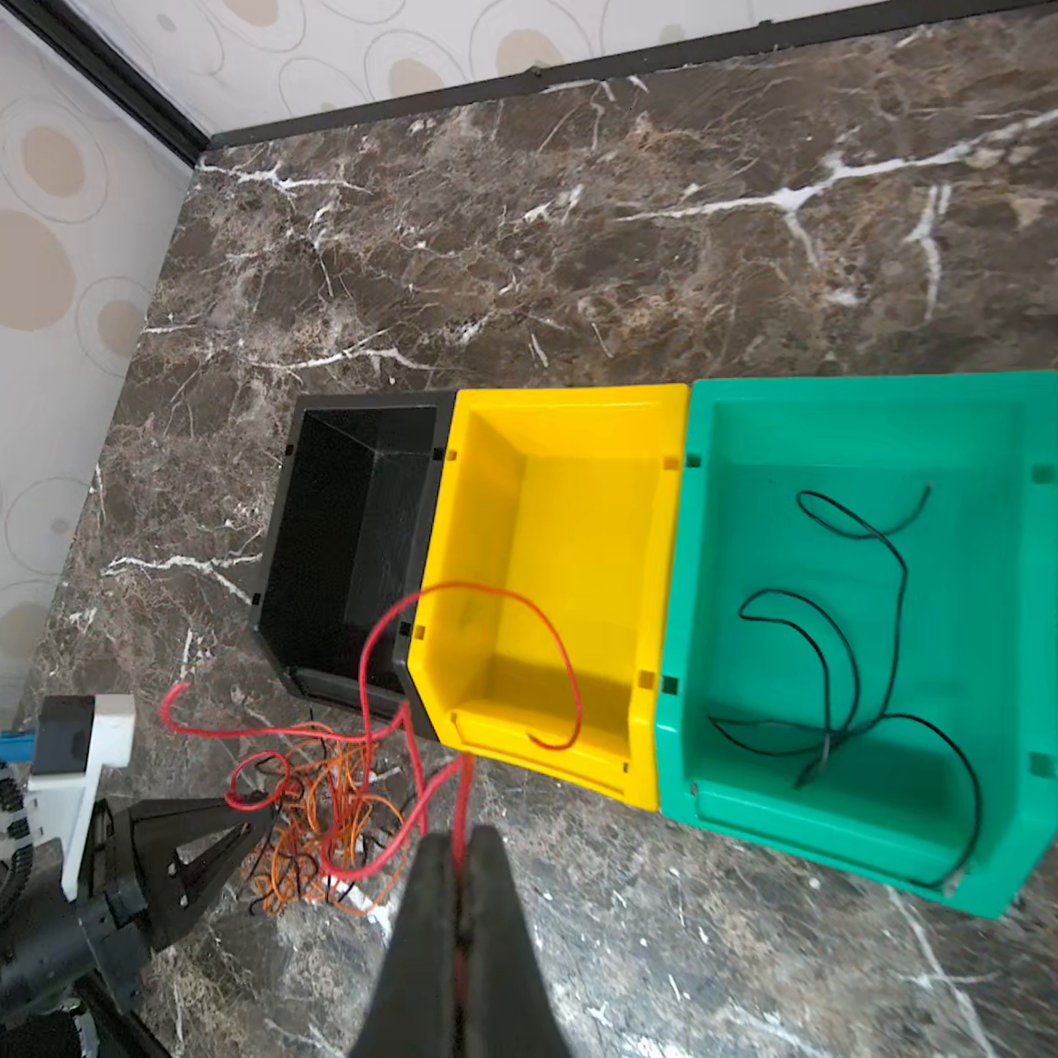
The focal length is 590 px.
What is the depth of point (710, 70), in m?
0.38
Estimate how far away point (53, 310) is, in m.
0.62
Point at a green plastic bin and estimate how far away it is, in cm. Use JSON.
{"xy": [941, 457], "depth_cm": 25.8}
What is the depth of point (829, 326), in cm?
31.1
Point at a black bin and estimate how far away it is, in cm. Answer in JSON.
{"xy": [365, 443], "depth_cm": 42.0}
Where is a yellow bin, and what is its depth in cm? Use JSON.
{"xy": [559, 494], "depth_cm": 36.1}
